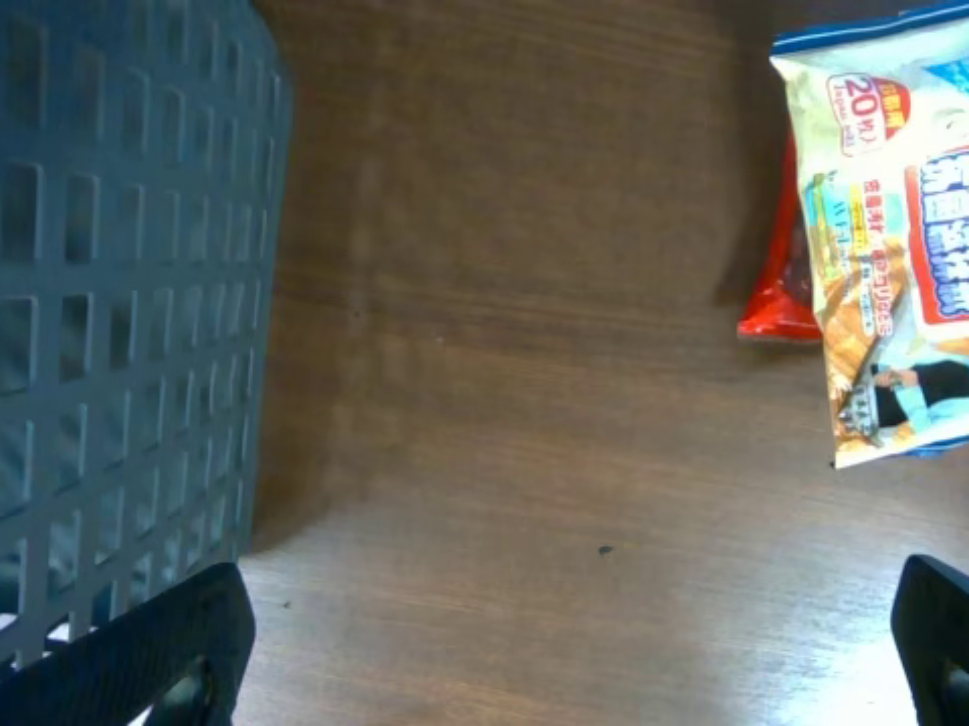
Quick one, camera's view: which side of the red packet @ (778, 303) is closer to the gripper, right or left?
left

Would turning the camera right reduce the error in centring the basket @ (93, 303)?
no

